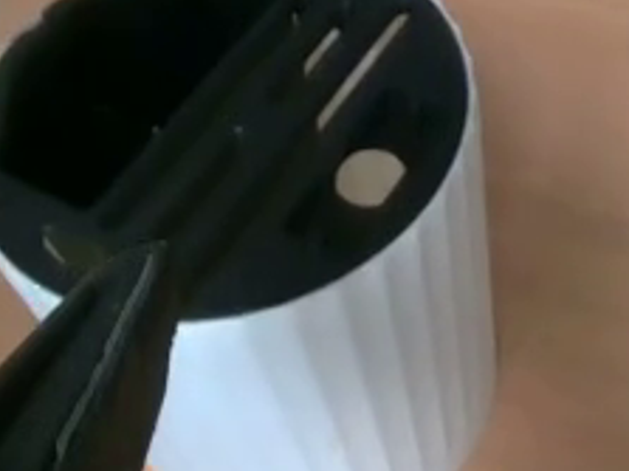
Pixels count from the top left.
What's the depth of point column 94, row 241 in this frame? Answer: Roughly 10.4 inches.
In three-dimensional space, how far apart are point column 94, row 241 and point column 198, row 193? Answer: Roughly 1.2 inches.
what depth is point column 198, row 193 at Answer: Roughly 10.8 inches.
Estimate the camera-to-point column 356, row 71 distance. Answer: Roughly 11.5 inches.
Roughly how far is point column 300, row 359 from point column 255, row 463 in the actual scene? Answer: Roughly 2.6 inches.
